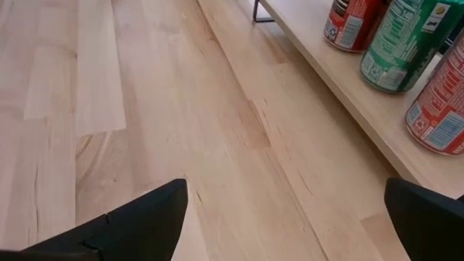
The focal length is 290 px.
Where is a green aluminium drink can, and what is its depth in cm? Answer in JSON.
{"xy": [430, 3], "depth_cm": 24.3}
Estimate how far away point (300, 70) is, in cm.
40.7
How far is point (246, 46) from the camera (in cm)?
42.7
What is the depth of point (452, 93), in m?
0.23
